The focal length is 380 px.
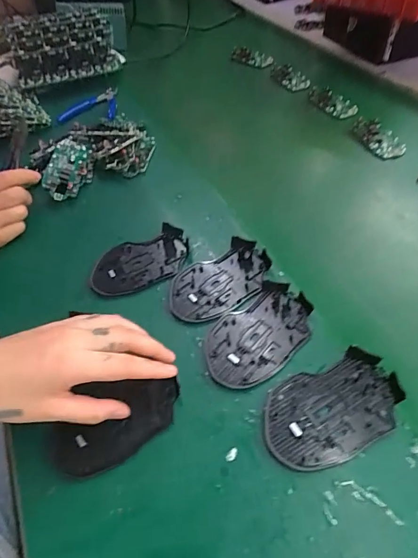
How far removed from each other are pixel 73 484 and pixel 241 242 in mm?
280

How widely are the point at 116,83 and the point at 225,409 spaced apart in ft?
2.134

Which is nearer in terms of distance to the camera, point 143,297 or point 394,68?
point 143,297

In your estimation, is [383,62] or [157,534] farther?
[383,62]

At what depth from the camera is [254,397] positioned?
1.066 ft

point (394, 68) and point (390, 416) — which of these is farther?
point (394, 68)

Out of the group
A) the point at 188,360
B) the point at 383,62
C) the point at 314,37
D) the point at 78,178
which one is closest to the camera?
the point at 188,360

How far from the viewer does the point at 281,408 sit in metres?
0.315

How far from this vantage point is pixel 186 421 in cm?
31.9

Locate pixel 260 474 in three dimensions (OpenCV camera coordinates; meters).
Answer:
(0.039, 0.149, 0.288)

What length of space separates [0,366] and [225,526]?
0.644 ft

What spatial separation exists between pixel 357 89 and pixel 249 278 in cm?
46.6

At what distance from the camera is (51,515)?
0.935 feet

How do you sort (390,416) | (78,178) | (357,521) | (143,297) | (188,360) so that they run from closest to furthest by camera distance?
(357,521) → (390,416) → (188,360) → (143,297) → (78,178)

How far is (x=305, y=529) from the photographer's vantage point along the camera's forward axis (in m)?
0.264

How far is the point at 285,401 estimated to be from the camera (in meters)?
0.318

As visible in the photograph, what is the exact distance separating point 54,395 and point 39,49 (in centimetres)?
68.5

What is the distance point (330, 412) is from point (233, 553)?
125 mm

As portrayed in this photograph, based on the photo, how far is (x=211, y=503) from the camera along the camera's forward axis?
0.915 feet

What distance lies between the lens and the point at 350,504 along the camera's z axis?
0.271 meters

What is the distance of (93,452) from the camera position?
309mm

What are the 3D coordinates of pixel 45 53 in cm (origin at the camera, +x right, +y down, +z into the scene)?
(-30.0, -41.3, 69.3)

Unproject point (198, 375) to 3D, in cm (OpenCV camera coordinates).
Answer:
(-0.9, 8.8, 34.3)
